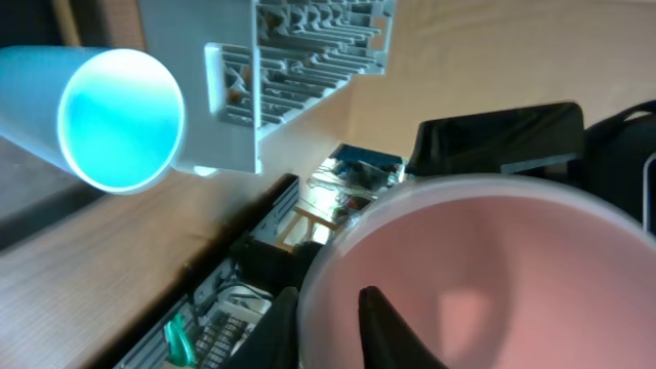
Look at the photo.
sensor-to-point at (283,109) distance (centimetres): 36
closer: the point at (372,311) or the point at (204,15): point at (372,311)
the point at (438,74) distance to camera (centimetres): 82
